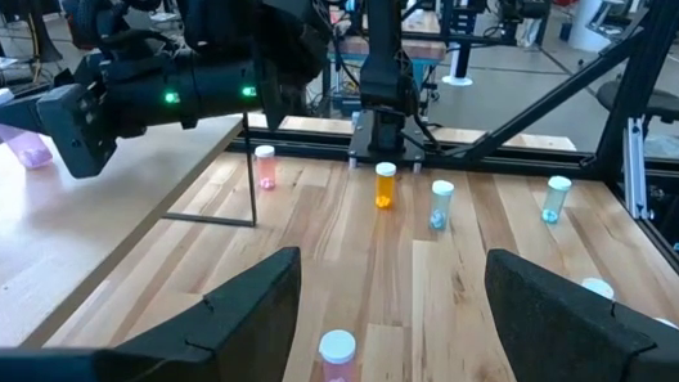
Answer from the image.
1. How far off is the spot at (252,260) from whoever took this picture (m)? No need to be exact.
0.50 meters
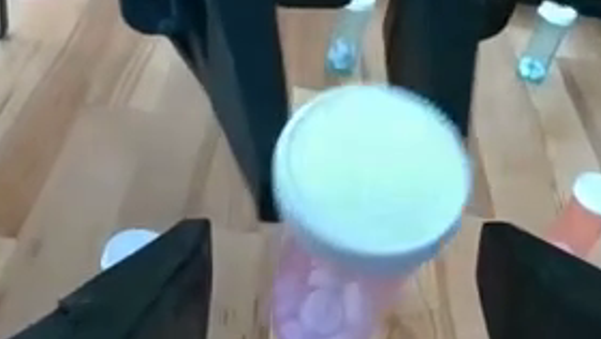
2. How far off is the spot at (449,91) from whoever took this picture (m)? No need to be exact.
0.12 meters
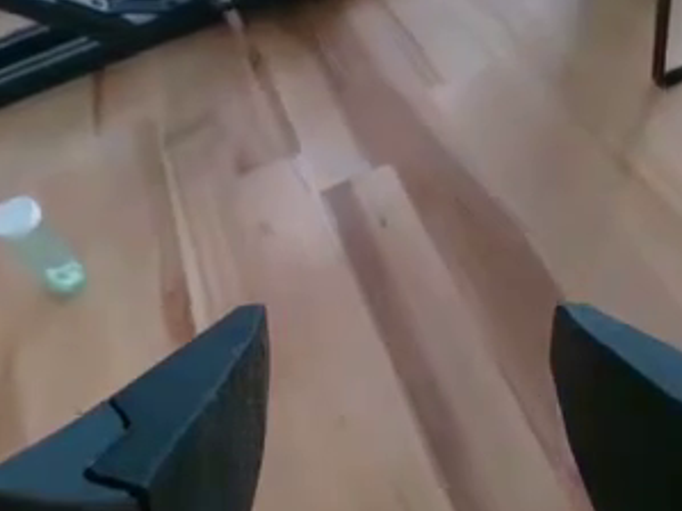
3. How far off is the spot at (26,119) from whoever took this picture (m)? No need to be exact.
0.56 meters
